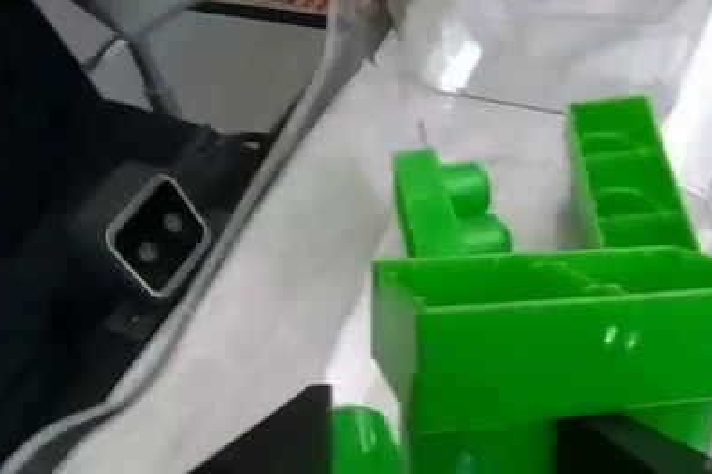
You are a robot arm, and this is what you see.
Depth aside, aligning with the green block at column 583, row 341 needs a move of 1.8 centimetres right and 2.4 centimetres up.
